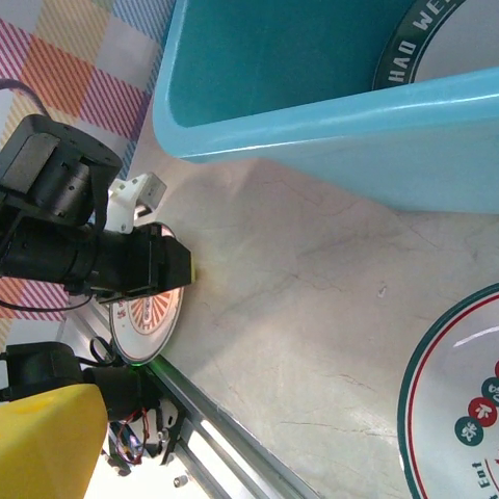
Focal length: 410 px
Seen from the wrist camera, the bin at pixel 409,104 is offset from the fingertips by 0.03 m right.
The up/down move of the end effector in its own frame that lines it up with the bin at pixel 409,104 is 0.06 m up.
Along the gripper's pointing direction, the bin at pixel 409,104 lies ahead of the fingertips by 0.04 m.
